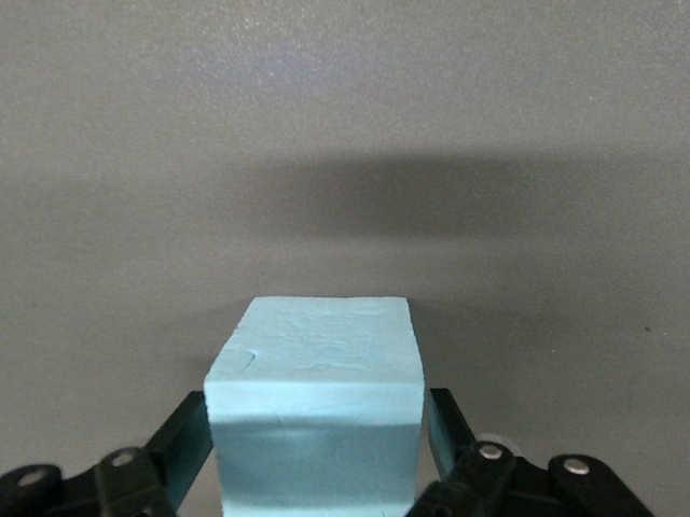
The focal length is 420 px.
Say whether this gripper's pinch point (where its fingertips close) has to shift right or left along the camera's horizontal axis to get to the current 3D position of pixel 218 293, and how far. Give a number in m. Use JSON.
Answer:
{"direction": "left", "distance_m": 0.042}

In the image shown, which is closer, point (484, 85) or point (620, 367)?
point (484, 85)

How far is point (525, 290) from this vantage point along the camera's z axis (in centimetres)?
16.2

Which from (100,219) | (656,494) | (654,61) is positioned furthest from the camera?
(656,494)

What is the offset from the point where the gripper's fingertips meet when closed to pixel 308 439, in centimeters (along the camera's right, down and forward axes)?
(-0.1, -1.3, -4.8)

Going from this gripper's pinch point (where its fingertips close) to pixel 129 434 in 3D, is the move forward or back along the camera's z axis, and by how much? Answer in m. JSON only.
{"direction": "forward", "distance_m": 0.030}

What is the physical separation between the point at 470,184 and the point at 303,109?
64 mm

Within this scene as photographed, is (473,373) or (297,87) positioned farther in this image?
(473,373)

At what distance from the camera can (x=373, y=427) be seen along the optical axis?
115 mm

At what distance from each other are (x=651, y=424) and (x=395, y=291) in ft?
0.425

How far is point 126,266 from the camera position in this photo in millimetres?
165

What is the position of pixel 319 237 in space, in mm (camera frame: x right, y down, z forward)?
(-11, -10, 158)

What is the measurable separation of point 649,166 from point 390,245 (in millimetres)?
94

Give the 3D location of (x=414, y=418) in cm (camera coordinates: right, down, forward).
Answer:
(1.8, 4.2, 11.3)

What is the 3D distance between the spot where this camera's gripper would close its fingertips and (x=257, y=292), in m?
0.057

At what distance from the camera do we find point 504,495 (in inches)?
3.72

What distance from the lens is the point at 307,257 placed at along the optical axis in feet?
0.528

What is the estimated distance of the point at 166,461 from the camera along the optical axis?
11.6cm

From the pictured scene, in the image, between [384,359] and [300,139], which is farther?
[300,139]

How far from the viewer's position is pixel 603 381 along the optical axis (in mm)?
174

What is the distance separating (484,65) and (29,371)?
0.224m

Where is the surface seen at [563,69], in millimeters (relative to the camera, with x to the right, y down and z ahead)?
(70, -63, 135)

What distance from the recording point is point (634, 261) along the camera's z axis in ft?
0.512

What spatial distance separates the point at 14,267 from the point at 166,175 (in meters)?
0.078

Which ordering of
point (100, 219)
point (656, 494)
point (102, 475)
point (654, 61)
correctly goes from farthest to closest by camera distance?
point (656, 494) > point (100, 219) > point (654, 61) > point (102, 475)

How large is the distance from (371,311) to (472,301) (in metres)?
0.042

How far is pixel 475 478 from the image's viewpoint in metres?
0.097
